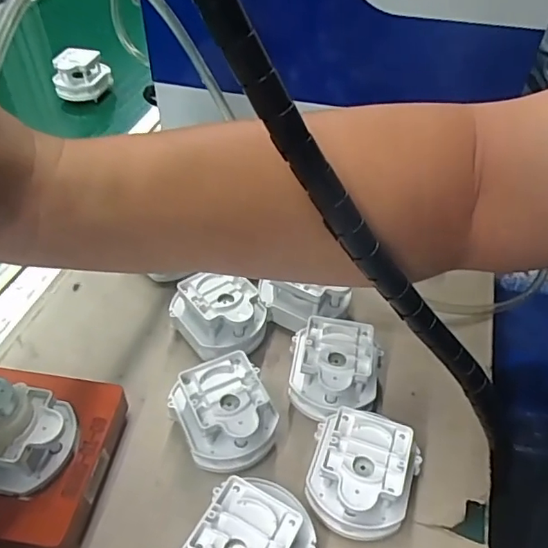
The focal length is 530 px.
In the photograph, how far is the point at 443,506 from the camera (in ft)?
1.049

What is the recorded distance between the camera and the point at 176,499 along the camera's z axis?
0.320 meters

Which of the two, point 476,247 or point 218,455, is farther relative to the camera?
point 218,455

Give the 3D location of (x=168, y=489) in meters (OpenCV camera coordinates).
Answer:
(-0.064, 0.132, 0.324)

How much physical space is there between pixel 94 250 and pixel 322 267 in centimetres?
10.9

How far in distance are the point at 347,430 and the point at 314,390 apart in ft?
0.141

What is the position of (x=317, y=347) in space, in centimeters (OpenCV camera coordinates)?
(2.8, 4.8, 34.5)

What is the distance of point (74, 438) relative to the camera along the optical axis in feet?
1.039

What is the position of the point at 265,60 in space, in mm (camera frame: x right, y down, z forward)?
(-3, -77, 191)

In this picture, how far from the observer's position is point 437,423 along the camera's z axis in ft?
1.189

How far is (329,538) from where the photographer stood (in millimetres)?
306

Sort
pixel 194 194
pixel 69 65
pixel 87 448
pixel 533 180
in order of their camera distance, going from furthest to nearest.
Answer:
pixel 69 65 → pixel 87 448 → pixel 533 180 → pixel 194 194

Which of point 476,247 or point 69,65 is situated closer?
point 476,247

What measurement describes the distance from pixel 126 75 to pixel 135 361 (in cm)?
43.6

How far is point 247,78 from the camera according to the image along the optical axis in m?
0.193

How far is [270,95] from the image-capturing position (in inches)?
7.72

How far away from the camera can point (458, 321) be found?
42.2 cm

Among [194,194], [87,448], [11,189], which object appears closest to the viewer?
[11,189]

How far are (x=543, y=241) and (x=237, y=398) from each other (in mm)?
189

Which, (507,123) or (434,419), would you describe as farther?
(434,419)

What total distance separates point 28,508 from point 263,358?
178mm

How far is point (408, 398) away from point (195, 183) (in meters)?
0.248

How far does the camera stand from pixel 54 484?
297mm
